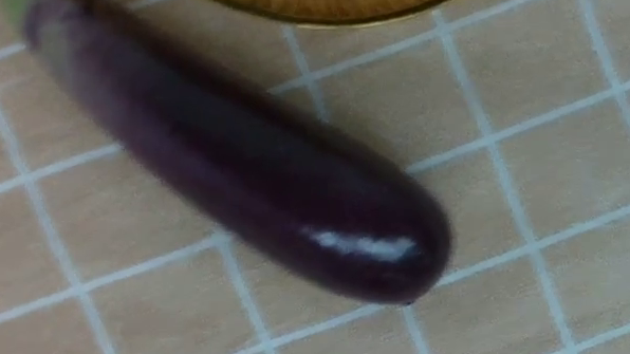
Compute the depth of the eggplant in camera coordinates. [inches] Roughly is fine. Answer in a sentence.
Relative to the camera, the eggplant sits at a depth of 11 in.
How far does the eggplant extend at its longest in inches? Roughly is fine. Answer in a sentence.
Measured along its longest side, the eggplant is about 6 in.
